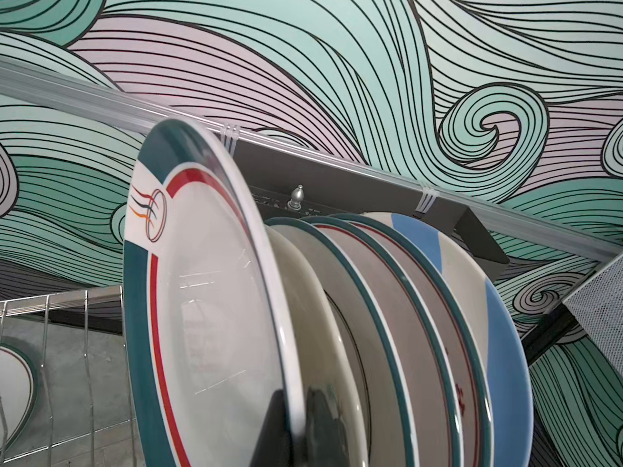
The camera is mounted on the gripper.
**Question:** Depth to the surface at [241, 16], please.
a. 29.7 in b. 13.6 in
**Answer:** b

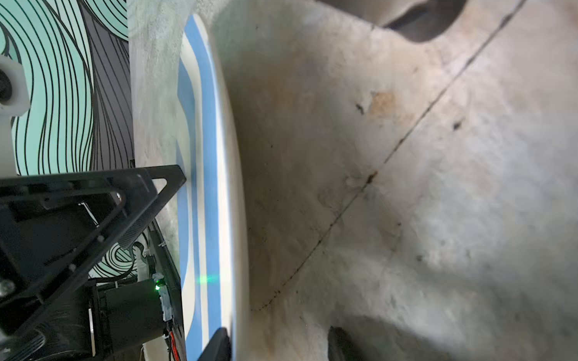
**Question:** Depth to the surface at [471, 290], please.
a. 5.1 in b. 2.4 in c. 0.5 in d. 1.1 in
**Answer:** b

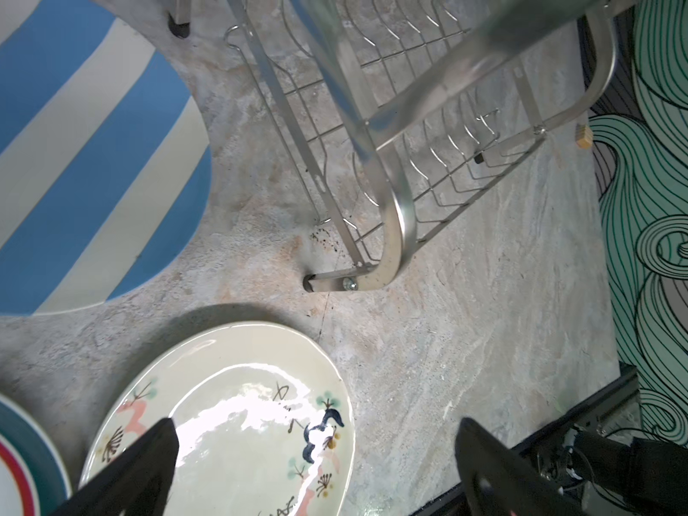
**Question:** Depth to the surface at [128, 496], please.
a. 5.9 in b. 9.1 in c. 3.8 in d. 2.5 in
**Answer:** d

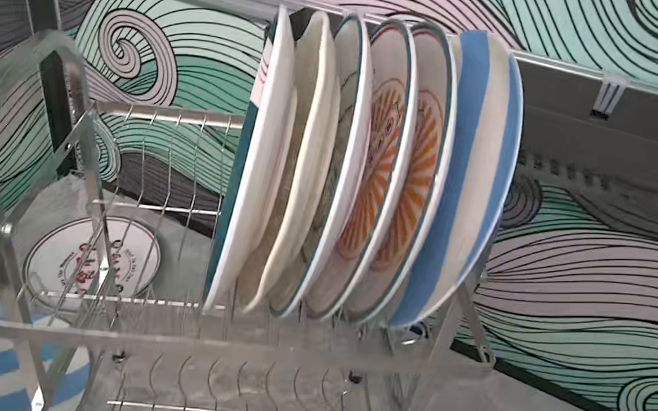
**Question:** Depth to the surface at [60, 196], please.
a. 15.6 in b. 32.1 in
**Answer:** b

